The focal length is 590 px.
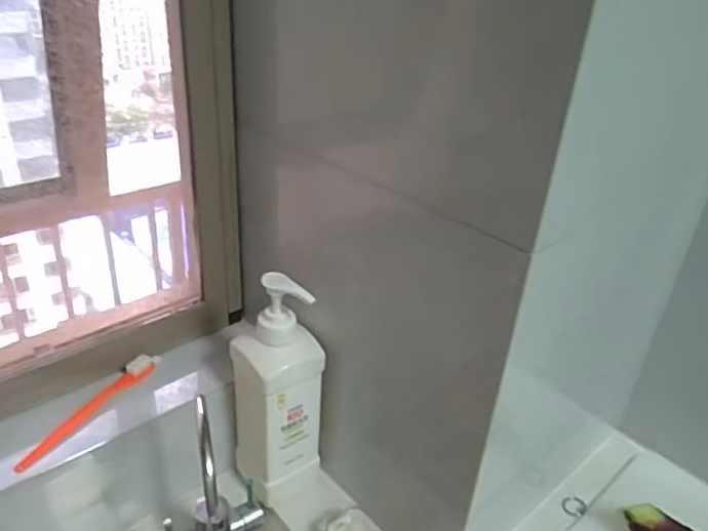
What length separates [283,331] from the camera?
60.5cm

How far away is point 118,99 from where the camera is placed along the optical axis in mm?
823

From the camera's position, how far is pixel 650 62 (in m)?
0.622

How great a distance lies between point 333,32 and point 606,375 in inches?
24.68

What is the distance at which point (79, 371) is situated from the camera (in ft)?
2.048

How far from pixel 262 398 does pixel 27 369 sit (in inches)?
9.28

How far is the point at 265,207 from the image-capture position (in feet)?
2.317

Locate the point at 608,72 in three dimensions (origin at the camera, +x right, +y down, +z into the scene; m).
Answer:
(0.292, -0.222, 0.677)

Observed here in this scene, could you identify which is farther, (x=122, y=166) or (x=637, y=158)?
(x=122, y=166)

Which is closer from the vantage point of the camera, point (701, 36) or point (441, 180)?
point (701, 36)

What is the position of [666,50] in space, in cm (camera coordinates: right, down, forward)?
(31.8, -21.9, 60.1)

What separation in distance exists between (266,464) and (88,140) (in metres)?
0.511

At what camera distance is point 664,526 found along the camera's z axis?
63.5 cm

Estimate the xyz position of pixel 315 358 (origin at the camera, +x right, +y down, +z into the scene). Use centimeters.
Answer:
(-4.1, 9.8, 62.4)

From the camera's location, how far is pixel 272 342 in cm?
60.7

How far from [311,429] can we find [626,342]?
426mm

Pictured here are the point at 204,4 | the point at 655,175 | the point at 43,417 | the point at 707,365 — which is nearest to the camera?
the point at 204,4

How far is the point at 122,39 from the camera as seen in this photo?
0.762m

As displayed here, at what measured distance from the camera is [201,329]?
72.0cm

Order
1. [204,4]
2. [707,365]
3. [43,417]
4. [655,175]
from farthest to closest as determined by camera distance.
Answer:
1. [707,365]
2. [43,417]
3. [655,175]
4. [204,4]

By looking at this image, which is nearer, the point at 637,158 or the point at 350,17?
the point at 637,158

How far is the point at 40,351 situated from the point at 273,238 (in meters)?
0.291

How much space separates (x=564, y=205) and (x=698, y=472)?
0.485 m
